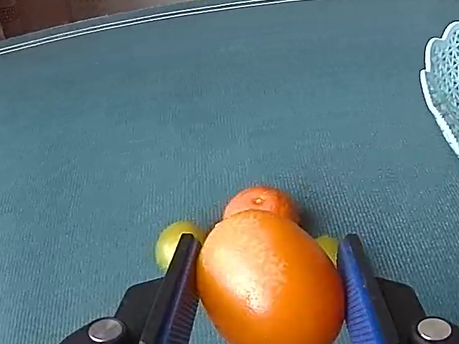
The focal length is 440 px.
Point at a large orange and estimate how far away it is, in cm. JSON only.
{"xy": [269, 283], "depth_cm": 9.8}
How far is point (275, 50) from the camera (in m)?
0.403
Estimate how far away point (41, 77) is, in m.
0.387
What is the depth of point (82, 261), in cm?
23.6
